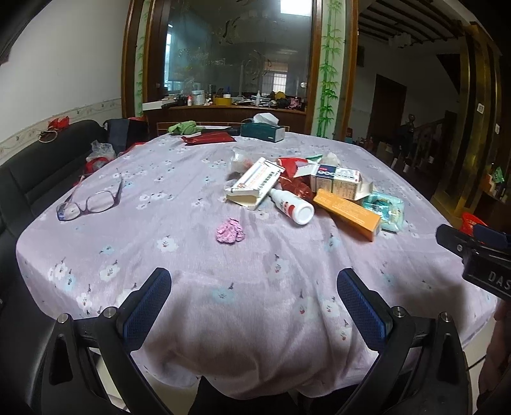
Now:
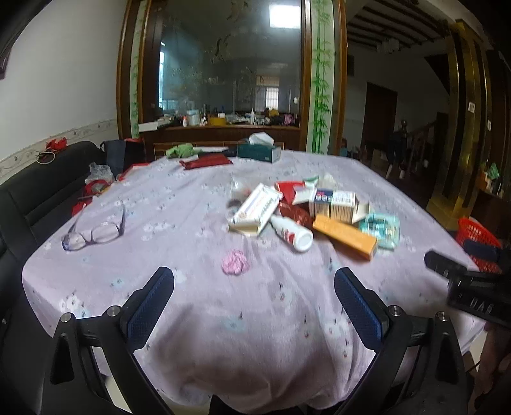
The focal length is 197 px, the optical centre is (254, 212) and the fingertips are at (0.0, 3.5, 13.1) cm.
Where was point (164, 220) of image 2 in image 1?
[161, 190]
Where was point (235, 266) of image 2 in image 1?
[229, 234]
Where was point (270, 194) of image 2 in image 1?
[272, 168]
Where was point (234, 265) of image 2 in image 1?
[229, 233]
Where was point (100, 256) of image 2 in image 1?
[93, 225]
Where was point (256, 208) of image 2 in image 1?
[255, 179]
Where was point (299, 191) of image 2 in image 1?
[301, 166]
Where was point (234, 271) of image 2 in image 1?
[228, 240]
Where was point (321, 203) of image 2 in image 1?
[323, 178]
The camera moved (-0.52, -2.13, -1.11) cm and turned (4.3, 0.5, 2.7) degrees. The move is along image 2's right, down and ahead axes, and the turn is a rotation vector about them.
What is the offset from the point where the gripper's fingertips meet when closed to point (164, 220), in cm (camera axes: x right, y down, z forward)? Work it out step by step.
In image 1: (161, 190)
Lens distortion: too large to triangulate
Estimated depth ≈ 33.3 cm
Right of the camera ≈ -16.4 cm
Down from the camera ≈ 1.4 cm
Offset = (right, down, depth) − fingertips = (-16.4, 1.4, 33.3) − (0.0, 3.5, 13.1) = (-16.4, -2.1, 20.2) cm
Between the fingers? no
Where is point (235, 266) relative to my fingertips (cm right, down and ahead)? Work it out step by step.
In image 1: (229, 234)
Lens distortion: small
Without the rotation = (229, 234) rotated by (-4.3, -0.5, -2.7) degrees = (228, 250)
Parallax in y = 250 − 266 = -16 px
Pixels from centre = 250 − 212 = 38 px
Depth = (focal length × move down − pixels from centre × move ahead) ÷ parallax = (197 × (-2.13) − 38 × (-1.11)) ÷ (-16) = (-419.61 − (-42.18)) ÷ (-16) = -377.43 ÷ (-16) = 23.6 cm
Right of the camera ≈ -2.4 cm
Down from the camera ≈ 6.6 cm
Offset = (right, down, depth) − fingertips = (-2.4, 6.6, 23.6) − (0.0, 3.5, 13.1) = (-2.4, 3.1, 10.5) cm
Between the fingers? no
